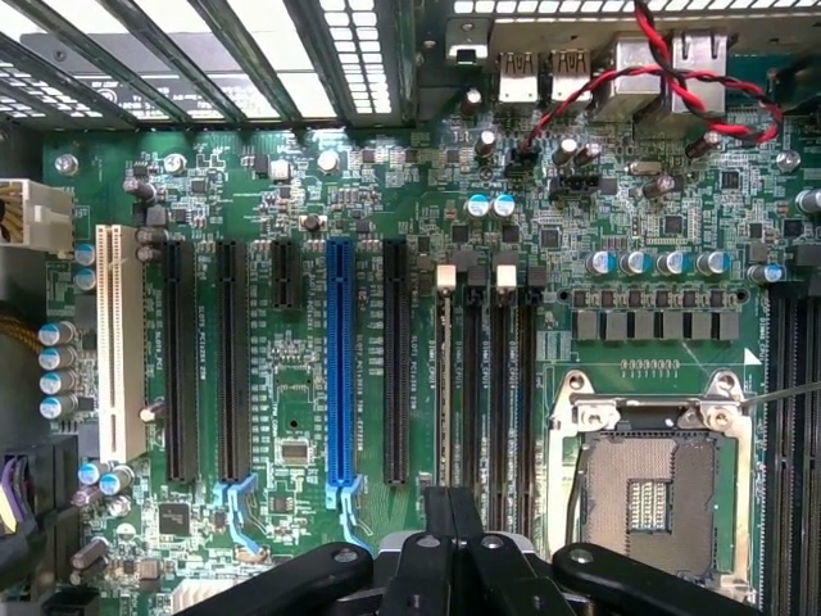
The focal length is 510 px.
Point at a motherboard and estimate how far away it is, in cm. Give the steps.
Location: (321, 326)
Endpoints: (49, 364), (788, 350)
Span in the image = √((788 - 49)² + (364 - 350)²) = 739 px
Actual span ≈ 27.4 cm
Depth = focal length · actual span / span in the image = 510 · 27.4 / 739 = 18.9 cm
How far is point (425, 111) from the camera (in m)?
0.19
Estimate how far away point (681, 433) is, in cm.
18.8
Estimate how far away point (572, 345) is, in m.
0.19
